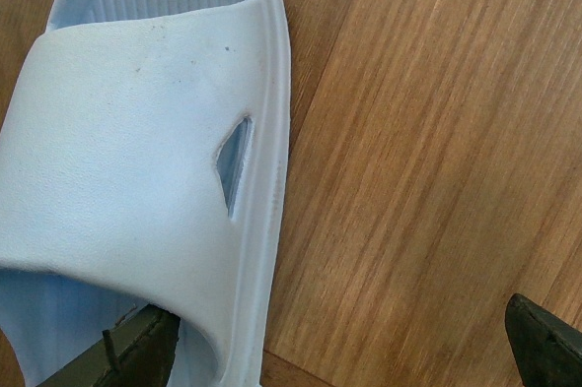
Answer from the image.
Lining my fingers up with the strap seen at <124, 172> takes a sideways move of 4.9 centimetres left.
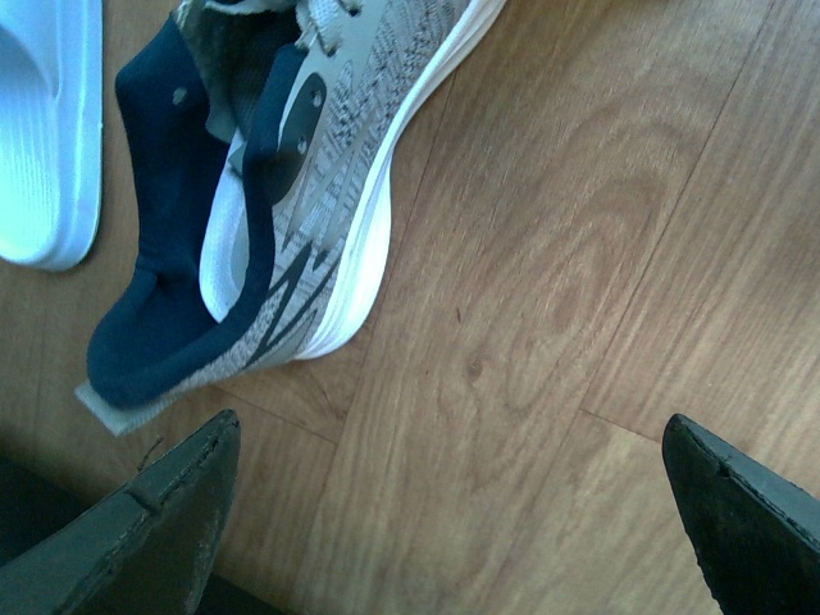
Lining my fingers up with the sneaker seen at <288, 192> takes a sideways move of 4.4 centimetres left.
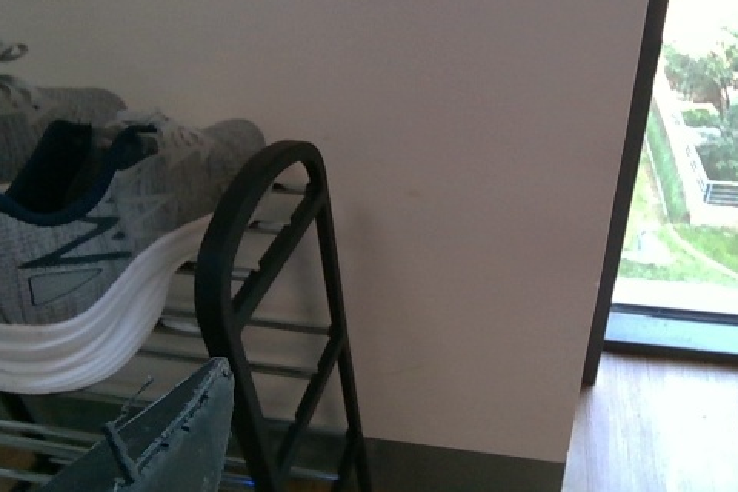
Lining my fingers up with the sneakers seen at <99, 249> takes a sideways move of 18.4 centimetres left.
